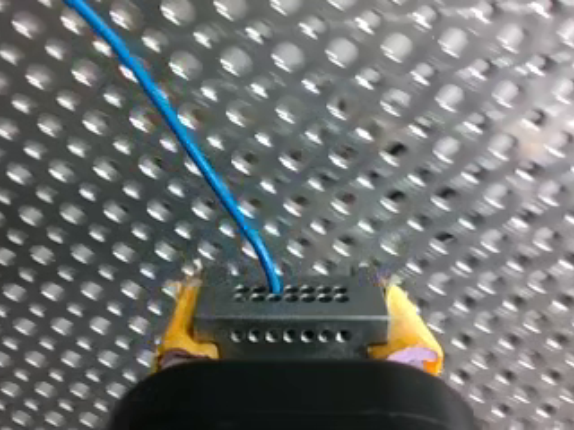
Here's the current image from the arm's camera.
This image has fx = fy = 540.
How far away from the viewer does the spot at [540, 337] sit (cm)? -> 23.9
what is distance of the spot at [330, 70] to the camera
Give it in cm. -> 20.5
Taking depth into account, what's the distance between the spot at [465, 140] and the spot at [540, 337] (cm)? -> 9.8
